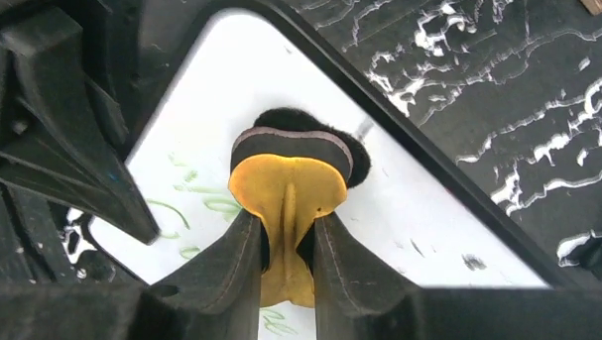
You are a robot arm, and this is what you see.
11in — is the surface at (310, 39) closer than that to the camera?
yes

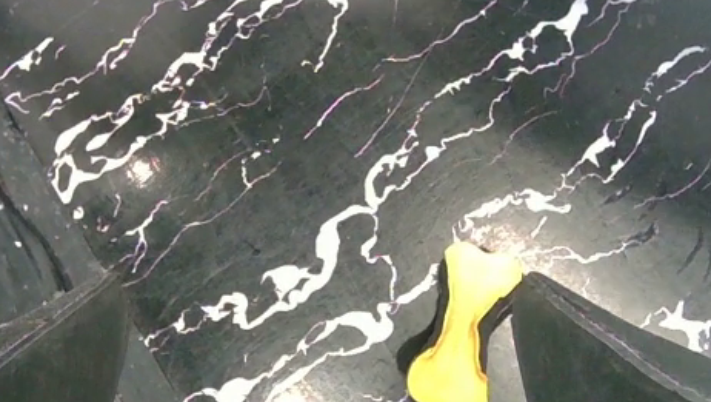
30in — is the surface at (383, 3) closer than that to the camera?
yes

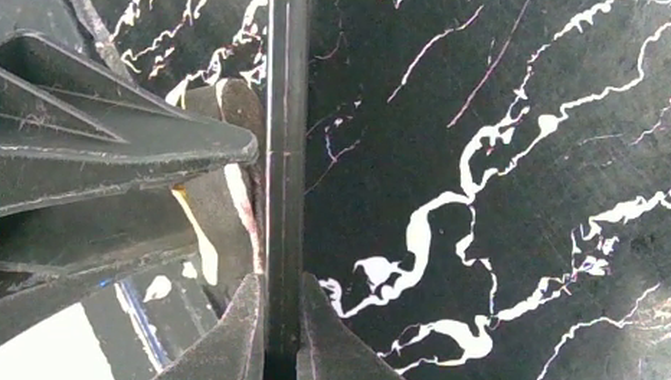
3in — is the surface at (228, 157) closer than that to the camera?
no

